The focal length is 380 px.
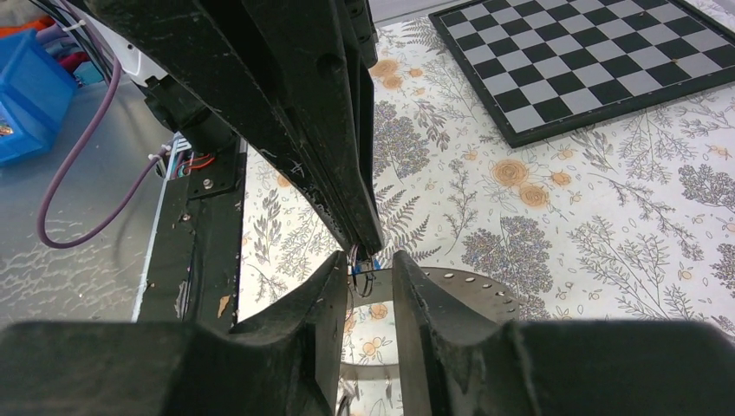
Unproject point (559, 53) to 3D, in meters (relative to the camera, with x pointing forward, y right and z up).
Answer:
(0.502, 0.255, 0.215)

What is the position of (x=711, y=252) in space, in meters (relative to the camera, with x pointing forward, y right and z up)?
(0.346, 0.317, -0.038)

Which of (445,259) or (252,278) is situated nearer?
(445,259)

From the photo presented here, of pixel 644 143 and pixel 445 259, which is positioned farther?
pixel 644 143

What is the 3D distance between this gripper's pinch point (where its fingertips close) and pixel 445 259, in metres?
0.262

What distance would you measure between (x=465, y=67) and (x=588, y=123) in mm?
181

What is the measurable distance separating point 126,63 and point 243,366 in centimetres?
49.0

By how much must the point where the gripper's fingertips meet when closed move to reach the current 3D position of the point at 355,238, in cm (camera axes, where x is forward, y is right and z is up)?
(0.1, -0.5, 0.8)

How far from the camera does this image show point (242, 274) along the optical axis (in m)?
0.438

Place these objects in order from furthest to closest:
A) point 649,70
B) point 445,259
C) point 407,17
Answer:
1. point 407,17
2. point 649,70
3. point 445,259

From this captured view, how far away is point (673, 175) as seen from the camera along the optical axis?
1.297ft

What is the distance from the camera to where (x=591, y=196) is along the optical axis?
402 millimetres

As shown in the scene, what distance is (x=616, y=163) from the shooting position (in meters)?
0.417

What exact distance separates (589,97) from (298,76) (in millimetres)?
459

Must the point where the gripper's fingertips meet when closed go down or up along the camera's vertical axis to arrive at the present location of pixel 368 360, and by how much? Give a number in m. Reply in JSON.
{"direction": "down", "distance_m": 0.123}

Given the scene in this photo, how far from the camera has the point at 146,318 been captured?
427mm

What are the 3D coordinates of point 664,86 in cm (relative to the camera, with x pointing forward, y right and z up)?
(43.8, 34.7, 14.9)

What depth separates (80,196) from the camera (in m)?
0.574

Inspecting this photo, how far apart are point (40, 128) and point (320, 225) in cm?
56.2

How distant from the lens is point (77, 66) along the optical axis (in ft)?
2.490

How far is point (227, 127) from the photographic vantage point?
1.784 ft

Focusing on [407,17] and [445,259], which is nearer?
[445,259]

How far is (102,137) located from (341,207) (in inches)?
27.35

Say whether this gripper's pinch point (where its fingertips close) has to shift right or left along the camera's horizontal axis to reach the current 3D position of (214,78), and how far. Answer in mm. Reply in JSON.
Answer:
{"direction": "left", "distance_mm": 42}

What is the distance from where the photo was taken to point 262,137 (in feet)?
0.390

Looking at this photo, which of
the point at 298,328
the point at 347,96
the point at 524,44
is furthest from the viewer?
the point at 524,44

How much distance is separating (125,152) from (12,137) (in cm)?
17.9
